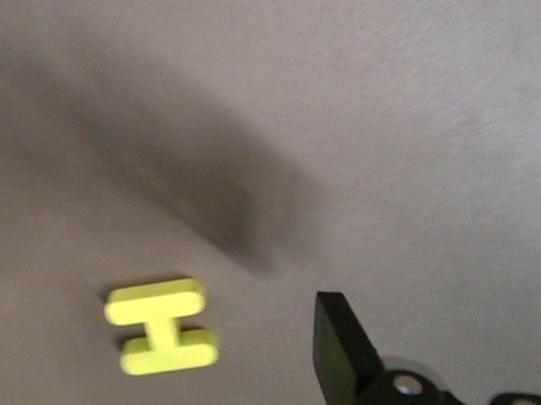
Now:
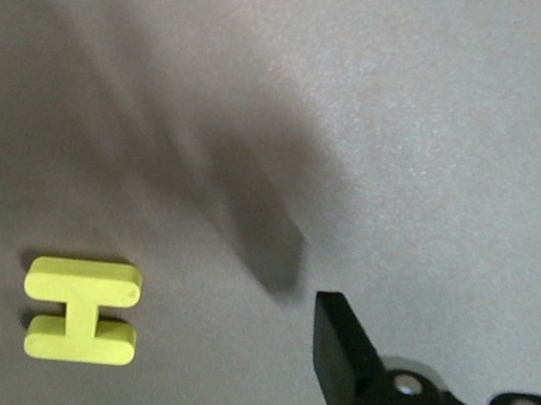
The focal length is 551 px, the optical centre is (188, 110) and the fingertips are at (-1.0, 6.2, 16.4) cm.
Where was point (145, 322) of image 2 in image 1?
[219, 324]
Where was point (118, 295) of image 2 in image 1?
[185, 305]
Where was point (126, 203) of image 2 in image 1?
[166, 221]
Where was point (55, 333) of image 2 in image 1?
[145, 350]
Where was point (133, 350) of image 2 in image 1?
[216, 350]
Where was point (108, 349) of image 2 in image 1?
[193, 353]
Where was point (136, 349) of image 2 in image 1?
[219, 348]
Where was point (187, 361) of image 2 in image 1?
[267, 350]
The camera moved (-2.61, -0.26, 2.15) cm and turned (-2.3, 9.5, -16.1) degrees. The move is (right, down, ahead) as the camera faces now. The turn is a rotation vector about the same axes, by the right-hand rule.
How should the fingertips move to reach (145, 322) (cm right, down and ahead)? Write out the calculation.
Same point in image 1: (219, 324)
Lens distortion: small
Without the rotation = (219, 324) rotated by (2.3, -9.5, 16.1) degrees = (71, 289)
Disparity in x = 71 - 145 = -74 px
Pixels from centre = 71 - 188 = -117 px
Depth = (focal length * move right - pixels from centre * move ahead) / disparity = (551 * (-2.61) - (-117) * 2.15) / (-74) = (-1438.11 - (-251.55)) / (-74) = -1186.56 / (-74) = 16.0 cm
Right of the camera = (x - centre x) * depth / focal length = (145 - 188) * 16.0 / 551 = -1.2 cm
Down from the camera = (y - centre y) * depth / focal length = (322 - 110) * 16.0 / 551 = 6.2 cm
From the fingertips = (right, down, depth) - fingertips = (-1.2, 6.2, 16.0) - (-1.0, 6.2, 16.4) = (-0.2, 0.0, -0.4) cm
Would the fingertips close on that exact spot? yes
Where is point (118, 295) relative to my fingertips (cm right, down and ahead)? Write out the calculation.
Same point in image 1: (185, 305)
Lens distortion: small
Without the rotation = (185, 305) rotated by (2.3, -9.5, 16.1) degrees = (43, 263)
Disparity in x = 43 - 118 = -75 px
Pixels from centre = 43 - 188 = -145 px
Depth = (focal length * move right - pixels from centre * move ahead) / disparity = (551 * (-2.61) - (-145) * 2.15) / (-75) = (-1438.11 - (-311.75)) / (-75) = -1126.36 / (-75) = 15.0 cm
Right of the camera = (x - centre x) * depth / focal length = (118 - 188) * 15.0 / 551 = -1.9 cm
Down from the camera = (y - centre y) * depth / focal length = (295 - 110) * 15.0 / 551 = 5.0 cm
From the fingertips = (right, down, depth) - fingertips = (-1.9, 5.0, 15.0) - (-1.0, 6.2, 16.4) = (-0.9, -1.2, -1.4) cm
Would the fingertips close on that exact spot? maybe
